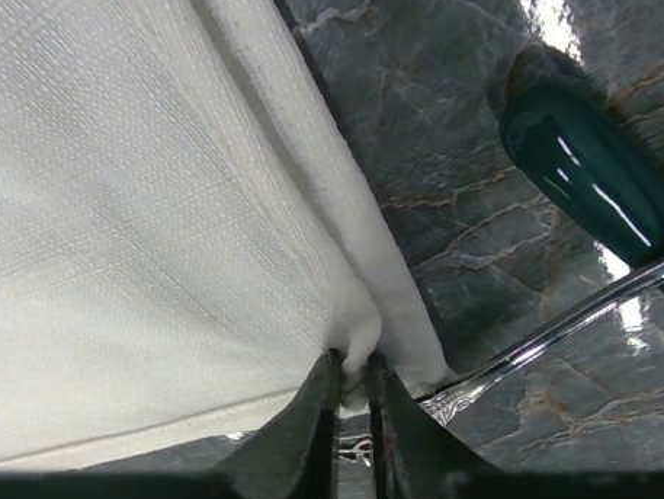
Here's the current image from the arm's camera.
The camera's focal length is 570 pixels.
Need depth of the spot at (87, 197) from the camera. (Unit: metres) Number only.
0.118
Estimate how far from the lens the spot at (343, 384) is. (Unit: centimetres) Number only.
14.9
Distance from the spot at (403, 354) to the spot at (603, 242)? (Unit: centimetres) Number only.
5.9
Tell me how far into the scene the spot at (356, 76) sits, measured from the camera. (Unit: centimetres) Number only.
9.7
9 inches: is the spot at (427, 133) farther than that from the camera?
no
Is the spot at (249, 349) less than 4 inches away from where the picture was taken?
no
